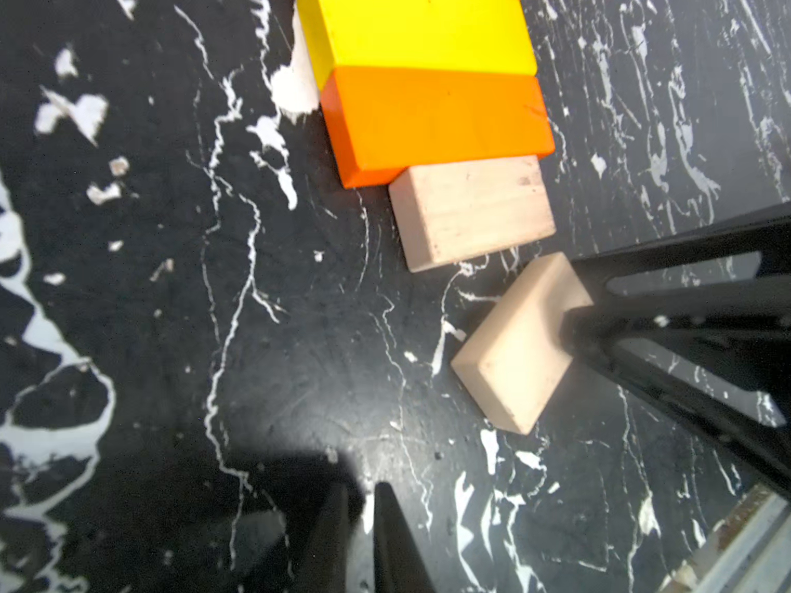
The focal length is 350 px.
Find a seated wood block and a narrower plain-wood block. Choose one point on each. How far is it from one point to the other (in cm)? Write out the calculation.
Seated wood block: at (472, 209), depth ≈ 11.1 cm
Narrower plain-wood block: at (510, 365), depth ≈ 10.8 cm
Difference across the image ≈ 4.7 cm
Depth difference = 11.1 - 10.8 = 0.3 cm
Total distance = sqrt(difference across the image^2 + depth difference^2) = sqrt(4.7^2 + 0.3^2) = 4.7 cm
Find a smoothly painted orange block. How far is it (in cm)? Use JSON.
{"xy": [402, 118], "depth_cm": 10.3}
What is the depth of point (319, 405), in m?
0.10
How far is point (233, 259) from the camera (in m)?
0.10
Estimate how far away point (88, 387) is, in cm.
7.9
